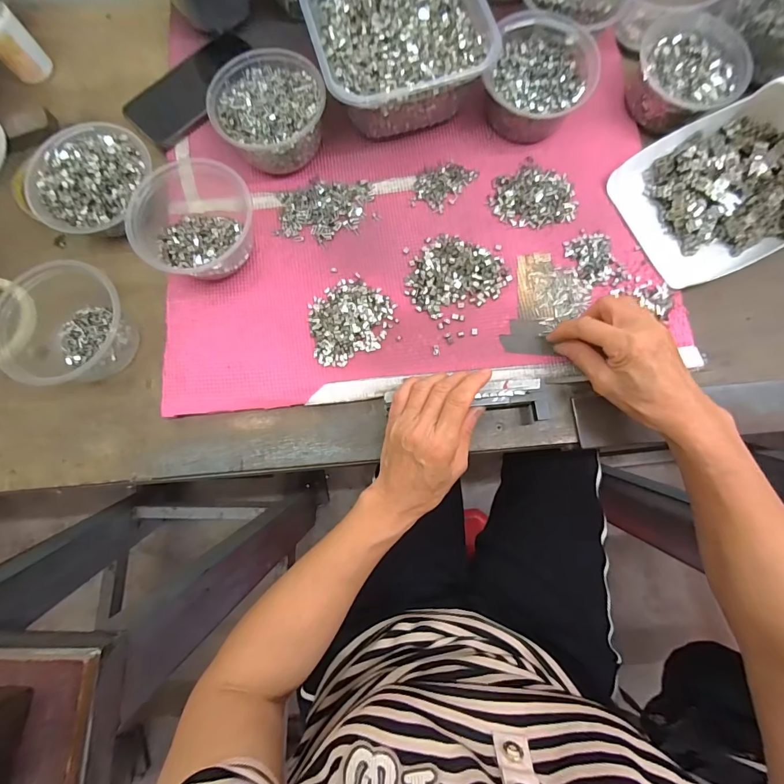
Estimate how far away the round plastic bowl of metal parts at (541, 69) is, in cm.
41.5
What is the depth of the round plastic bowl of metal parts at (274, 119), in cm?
41.6
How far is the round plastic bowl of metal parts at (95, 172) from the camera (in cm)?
41.0
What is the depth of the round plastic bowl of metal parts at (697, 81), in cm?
42.4
